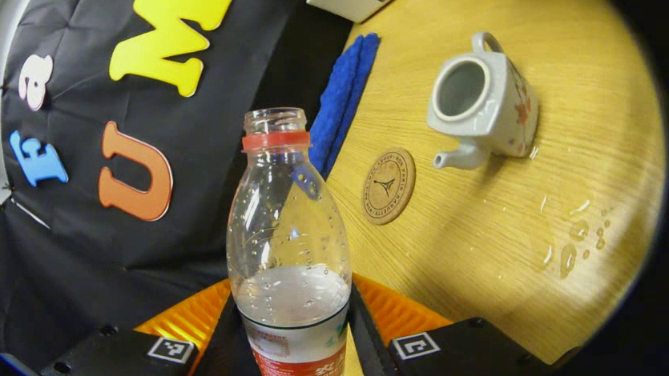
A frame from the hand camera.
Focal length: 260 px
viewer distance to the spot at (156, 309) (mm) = 544
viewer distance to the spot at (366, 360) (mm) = 80
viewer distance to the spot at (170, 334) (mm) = 68
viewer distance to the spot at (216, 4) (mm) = 405
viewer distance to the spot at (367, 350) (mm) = 82
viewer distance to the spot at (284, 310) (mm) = 93
